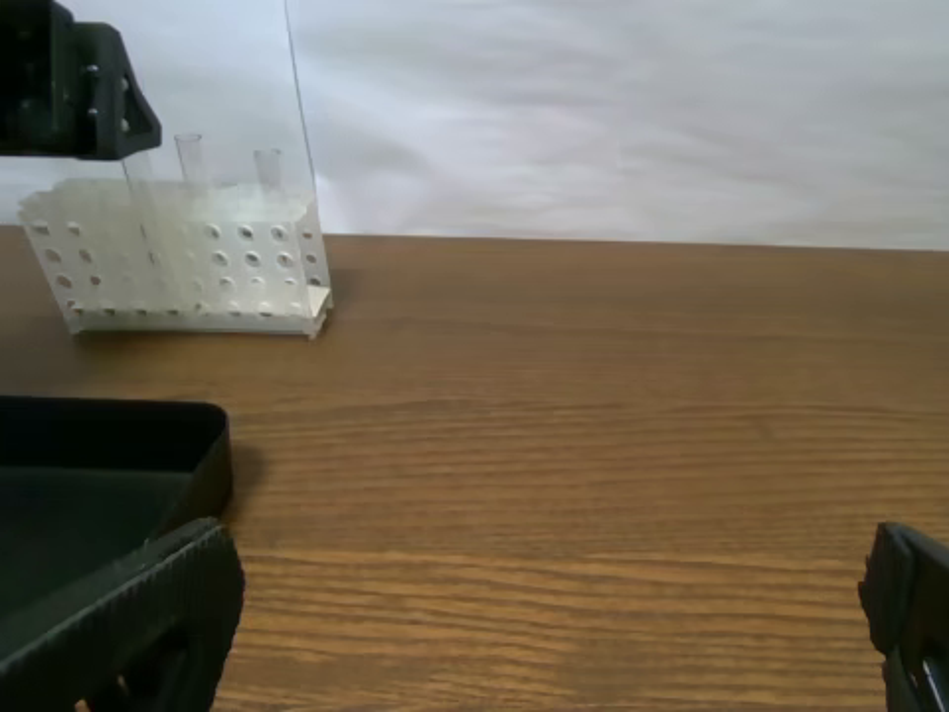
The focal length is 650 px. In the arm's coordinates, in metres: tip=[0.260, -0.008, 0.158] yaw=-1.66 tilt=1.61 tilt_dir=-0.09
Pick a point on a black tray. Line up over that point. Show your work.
Black tray: pixel (89, 473)
Where the gripper would land: below the image
Gap right in the image ≈ -0.252 m
Gap up in the image ≈ 0.172 m
Image right, in the arm's axes = (cos(yaw), sin(yaw)) = (cos(-1.66), sin(-1.66)) = (-0.089, -0.996)
Image up, in the arm's axes = (-sin(yaw), cos(yaw)) = (0.996, -0.089)
Move = gap right × image right + gap up × image up = -0.252 × (-0.089, -0.996) + 0.172 × (0.996, -0.089) = (0.194, 0.236) m
Target = tip + move = (0.260, -0.008) + (0.194, 0.236) = (0.454, 0.228) m
Length of the move = √(0.194² + 0.236²) = 0.306 m
Already lined up (within 0.02 m)? 0.306 ≥ 0.02, so no
